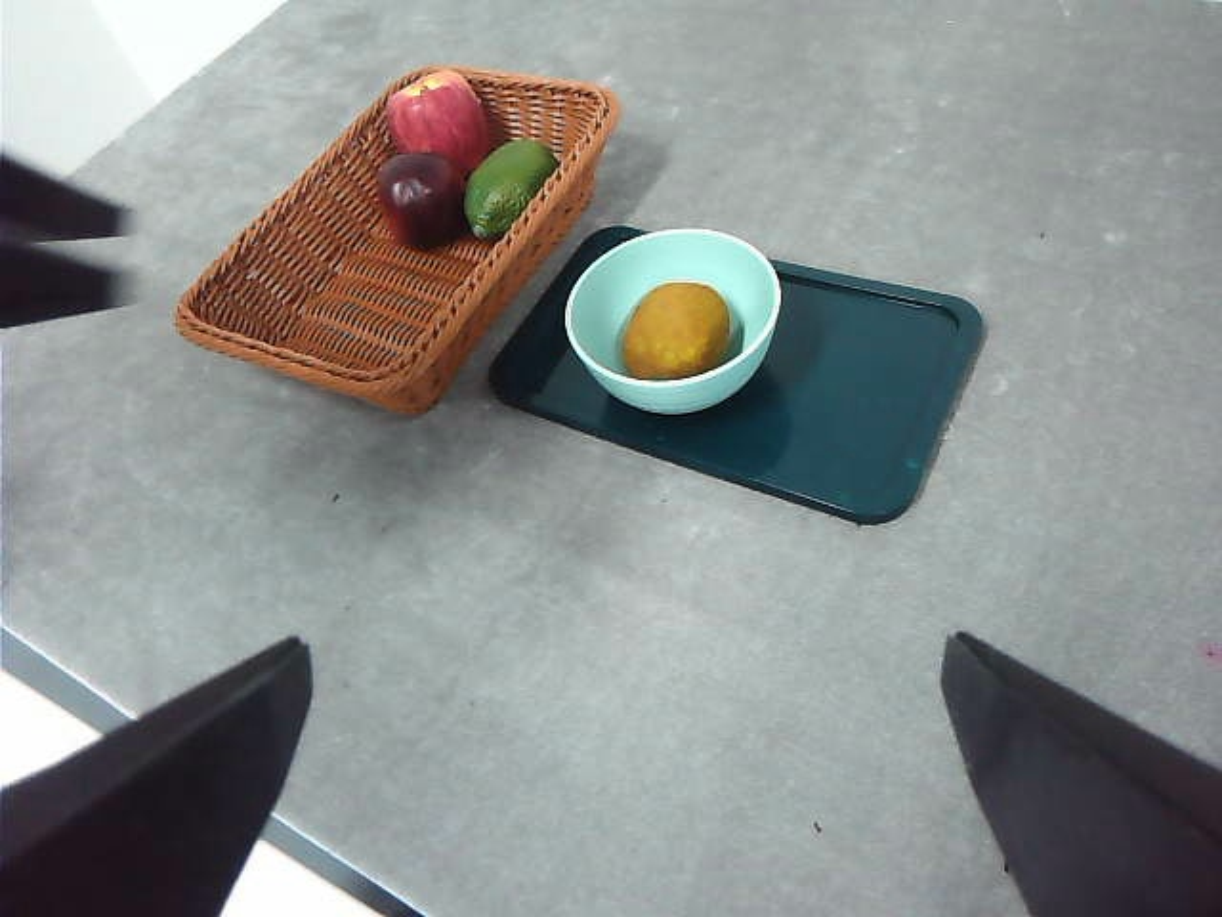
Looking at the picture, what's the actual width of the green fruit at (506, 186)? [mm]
42 millimetres

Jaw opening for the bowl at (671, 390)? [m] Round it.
0.11 metres

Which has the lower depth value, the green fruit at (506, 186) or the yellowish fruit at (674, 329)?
the yellowish fruit

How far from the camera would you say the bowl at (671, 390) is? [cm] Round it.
44 centimetres

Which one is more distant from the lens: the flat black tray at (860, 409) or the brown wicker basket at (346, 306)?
the brown wicker basket

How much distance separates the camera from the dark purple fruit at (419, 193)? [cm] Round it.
57 centimetres

